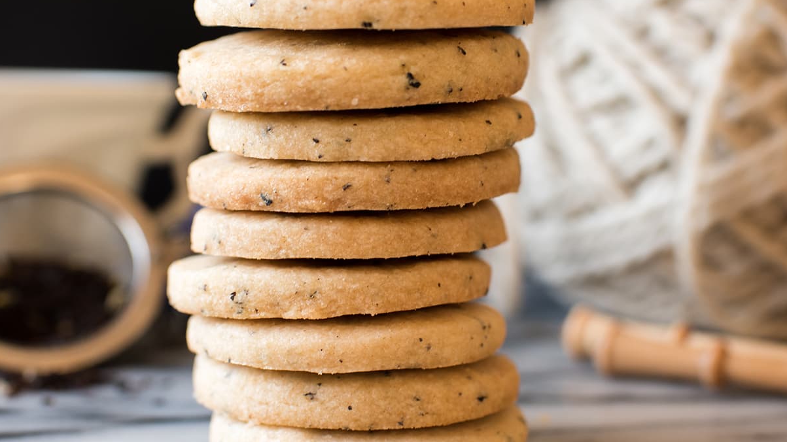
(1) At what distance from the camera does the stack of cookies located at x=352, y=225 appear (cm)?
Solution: 28.6 centimetres.
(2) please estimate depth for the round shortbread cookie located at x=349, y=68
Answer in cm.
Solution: 28.0 centimetres.
